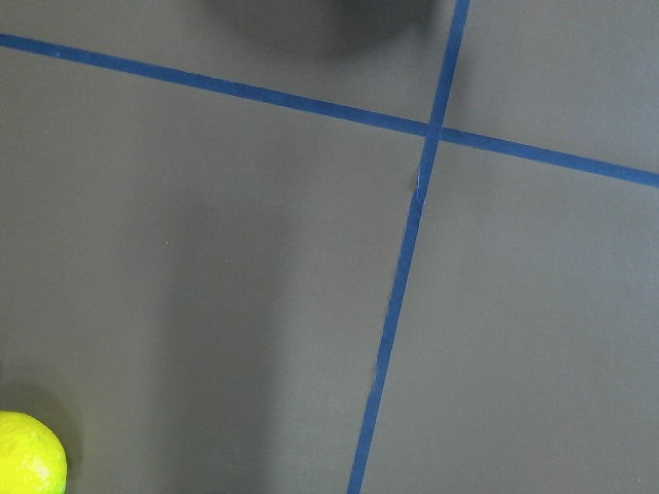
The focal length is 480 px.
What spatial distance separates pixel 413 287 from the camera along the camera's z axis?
36.9 centimetres

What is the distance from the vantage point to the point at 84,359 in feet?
1.211

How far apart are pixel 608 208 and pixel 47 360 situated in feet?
1.481

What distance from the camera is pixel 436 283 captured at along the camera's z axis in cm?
36.9

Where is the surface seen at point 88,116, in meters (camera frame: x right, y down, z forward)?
(-0.185, -0.099, 0.363)

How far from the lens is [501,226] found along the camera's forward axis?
0.368 m

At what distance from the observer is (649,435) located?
0.374 meters

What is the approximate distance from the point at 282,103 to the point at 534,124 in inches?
7.66

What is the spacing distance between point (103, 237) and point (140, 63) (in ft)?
0.447

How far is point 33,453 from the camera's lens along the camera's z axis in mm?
336

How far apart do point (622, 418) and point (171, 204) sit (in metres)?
0.391

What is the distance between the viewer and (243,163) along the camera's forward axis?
0.365m

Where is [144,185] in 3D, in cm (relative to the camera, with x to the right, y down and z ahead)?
(-14.2, -4.6, 36.5)

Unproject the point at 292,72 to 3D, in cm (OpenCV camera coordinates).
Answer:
(-2.8, -13.2, 36.3)

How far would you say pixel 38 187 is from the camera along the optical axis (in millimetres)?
365

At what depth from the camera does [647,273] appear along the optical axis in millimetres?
370

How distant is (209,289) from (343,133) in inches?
6.26

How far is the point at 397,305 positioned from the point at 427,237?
0.189ft
